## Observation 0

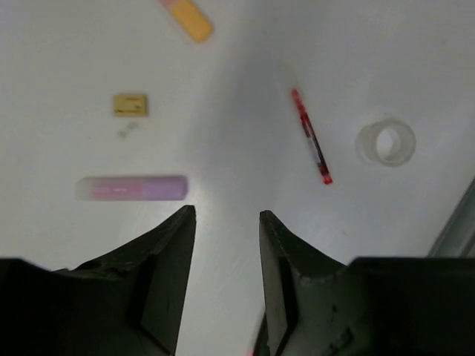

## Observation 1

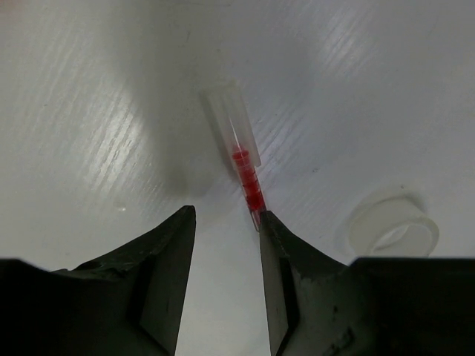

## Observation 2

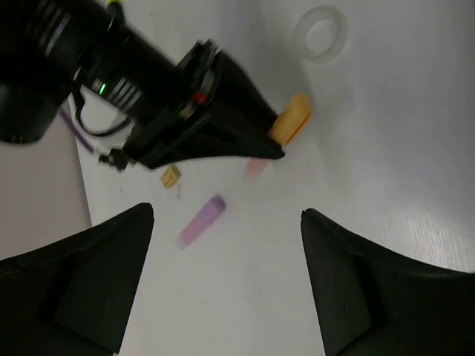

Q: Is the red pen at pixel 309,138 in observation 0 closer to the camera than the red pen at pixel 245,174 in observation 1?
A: No
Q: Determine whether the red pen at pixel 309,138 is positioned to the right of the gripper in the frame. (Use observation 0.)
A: Yes
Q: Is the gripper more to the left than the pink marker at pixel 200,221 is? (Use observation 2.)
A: No
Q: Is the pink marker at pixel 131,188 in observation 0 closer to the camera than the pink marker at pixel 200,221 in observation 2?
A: Yes
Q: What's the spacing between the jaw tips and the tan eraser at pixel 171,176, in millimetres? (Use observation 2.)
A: 314 mm
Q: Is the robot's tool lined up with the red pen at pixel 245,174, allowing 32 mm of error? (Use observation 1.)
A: Yes
